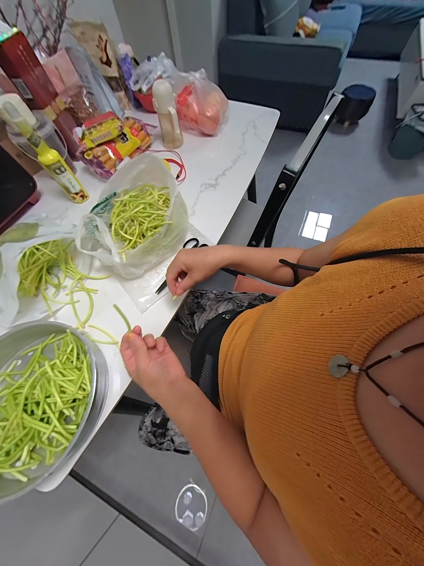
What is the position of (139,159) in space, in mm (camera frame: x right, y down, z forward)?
(-172, -294, 465)

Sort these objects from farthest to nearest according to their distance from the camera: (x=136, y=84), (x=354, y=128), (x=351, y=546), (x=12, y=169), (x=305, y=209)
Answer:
(x=354, y=128), (x=305, y=209), (x=136, y=84), (x=12, y=169), (x=351, y=546)

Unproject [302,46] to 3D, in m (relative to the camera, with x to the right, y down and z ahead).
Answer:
(0.687, -1.792, 1.478)

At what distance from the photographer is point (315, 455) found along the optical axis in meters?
0.170

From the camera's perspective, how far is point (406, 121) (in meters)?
1.545

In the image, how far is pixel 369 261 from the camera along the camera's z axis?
0.203m

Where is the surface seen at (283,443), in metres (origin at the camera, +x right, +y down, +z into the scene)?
(0.072, 0.161, 0.196)

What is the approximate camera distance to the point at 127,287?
0.472 m

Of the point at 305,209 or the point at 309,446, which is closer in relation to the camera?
the point at 309,446

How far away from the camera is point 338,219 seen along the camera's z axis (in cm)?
159.8

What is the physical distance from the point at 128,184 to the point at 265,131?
0.572 metres

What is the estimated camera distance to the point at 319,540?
0.492 feet

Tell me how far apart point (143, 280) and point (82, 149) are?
0.488 meters

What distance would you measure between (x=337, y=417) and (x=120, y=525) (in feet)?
3.547

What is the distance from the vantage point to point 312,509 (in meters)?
0.160

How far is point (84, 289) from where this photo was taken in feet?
1.573

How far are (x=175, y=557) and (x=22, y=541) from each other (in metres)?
0.513

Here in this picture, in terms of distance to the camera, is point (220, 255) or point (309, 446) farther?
point (220, 255)

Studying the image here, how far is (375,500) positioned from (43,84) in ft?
3.485

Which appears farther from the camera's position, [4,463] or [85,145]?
[85,145]

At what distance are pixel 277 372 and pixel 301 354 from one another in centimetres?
3.8

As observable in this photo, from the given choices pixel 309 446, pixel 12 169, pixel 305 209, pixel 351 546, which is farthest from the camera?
pixel 305 209

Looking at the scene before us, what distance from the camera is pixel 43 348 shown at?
41.9cm
